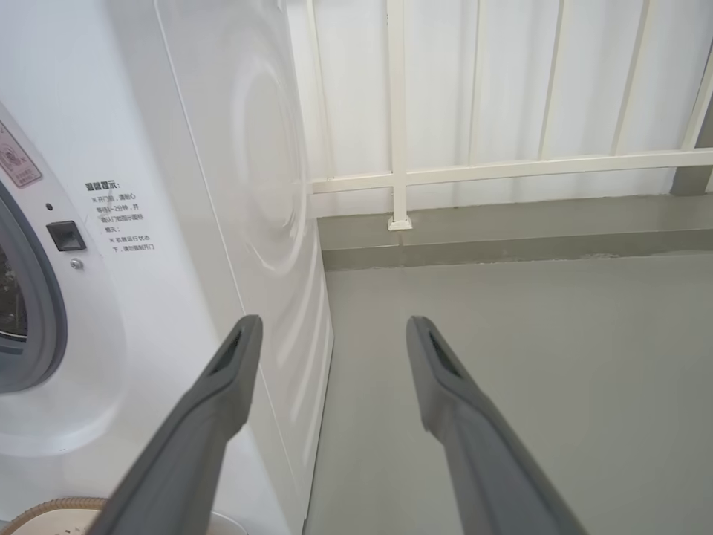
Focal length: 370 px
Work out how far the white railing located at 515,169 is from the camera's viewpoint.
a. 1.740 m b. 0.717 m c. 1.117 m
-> c
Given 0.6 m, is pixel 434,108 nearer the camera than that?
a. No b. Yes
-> a
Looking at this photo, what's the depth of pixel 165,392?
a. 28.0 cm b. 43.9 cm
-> a
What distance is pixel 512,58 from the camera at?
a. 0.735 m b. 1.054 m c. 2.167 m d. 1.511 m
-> b
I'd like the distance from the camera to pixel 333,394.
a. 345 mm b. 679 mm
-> b
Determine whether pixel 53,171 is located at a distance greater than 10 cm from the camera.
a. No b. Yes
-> b
